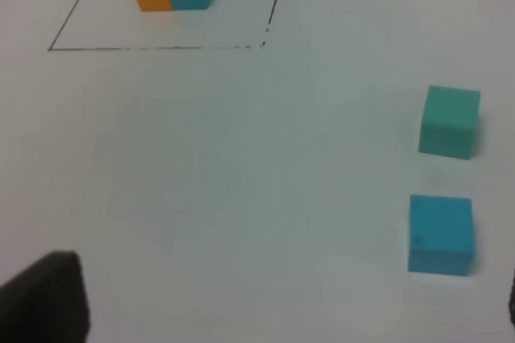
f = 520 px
how far is the teal-green cube at pixel (449, 120) off the gripper centerline, left or right (inches)? Reply in plain English.

5.1 inches right, more or less.

How far off are the gripper fingertips from the sky-blue cube at pixel (441, 234) (inches)? Reply in plain English.

Distance is 9.5 inches.

Along the direction of approach, how far does the teal-green cube at pixel (449, 120) lie ahead of the tips (inches)? Reply in plain English.

Roughly 10.0 inches ahead of the tips.

